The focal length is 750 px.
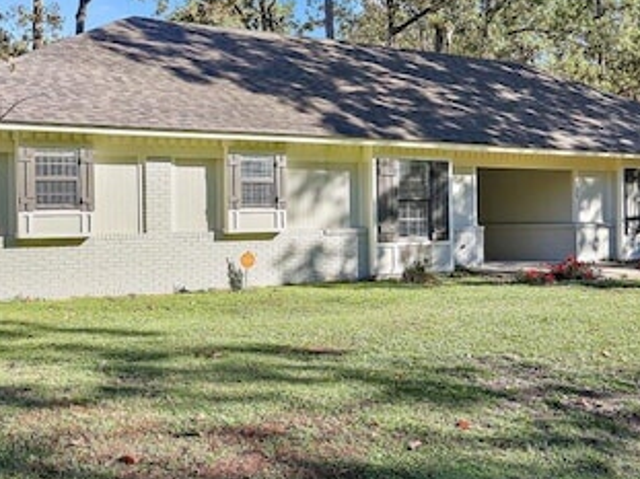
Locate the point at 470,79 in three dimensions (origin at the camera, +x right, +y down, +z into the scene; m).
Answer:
(3.83, -4.08, 19.08)

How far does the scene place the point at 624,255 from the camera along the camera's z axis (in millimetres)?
17453

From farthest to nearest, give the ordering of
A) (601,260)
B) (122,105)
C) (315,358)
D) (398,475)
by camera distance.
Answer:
(601,260)
(122,105)
(315,358)
(398,475)

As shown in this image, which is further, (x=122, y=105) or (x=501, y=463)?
(x=122, y=105)

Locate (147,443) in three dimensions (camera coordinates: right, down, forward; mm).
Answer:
(-978, 1155, 4262)

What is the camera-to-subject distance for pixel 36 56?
1303 cm

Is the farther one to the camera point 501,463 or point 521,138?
point 521,138

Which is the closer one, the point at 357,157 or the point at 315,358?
the point at 315,358

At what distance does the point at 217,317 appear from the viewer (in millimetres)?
9170

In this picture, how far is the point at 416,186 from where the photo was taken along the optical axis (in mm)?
14679

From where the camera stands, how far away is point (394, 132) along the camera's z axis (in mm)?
14111

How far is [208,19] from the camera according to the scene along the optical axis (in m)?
27.7

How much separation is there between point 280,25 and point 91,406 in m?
26.7

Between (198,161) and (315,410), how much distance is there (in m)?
8.16

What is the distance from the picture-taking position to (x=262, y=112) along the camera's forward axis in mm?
13356

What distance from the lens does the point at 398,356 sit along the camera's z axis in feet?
21.9

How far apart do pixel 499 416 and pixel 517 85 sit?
16188 millimetres

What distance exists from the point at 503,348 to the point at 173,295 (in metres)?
6.26

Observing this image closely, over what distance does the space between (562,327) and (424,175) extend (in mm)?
7011

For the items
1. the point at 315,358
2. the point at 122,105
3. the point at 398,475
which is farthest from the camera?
the point at 122,105

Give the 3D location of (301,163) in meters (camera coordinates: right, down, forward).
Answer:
(-0.33, -1.38, 13.57)

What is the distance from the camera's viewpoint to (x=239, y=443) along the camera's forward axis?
168 inches

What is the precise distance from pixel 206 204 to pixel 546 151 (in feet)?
23.9
